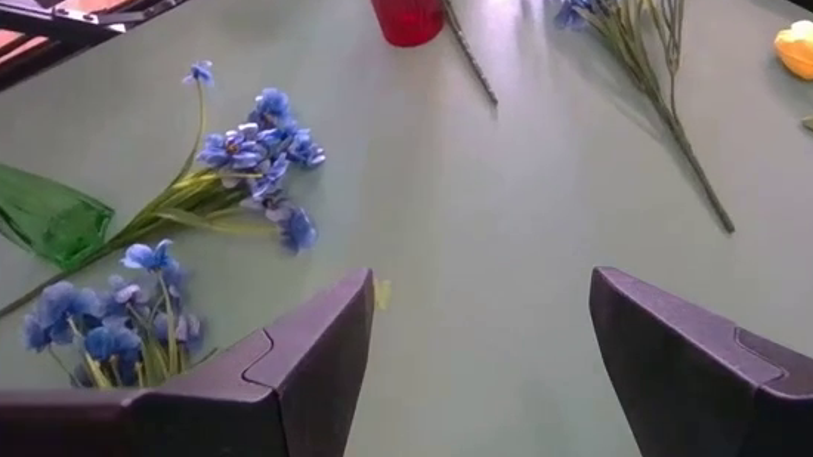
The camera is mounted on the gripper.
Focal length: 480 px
### Asked to hand over the left-hand one of the two as seen in the picture, which would you give, the red vase located at (x=402, y=0) or the green vase located at (x=39, y=212)?
the green vase

### If the red vase located at (x=402, y=0) were slid right in the camera's view with the gripper held still, would the two get closer?
yes

### Cropping away the half of the image without the green vase located at (x=39, y=212), which half would be kept, left or right?
left

### If the items were numbered upward starting from the bottom of the picture, which of the green vase located at (x=39, y=212) or the red vase located at (x=402, y=0) gets the larger number?
the red vase

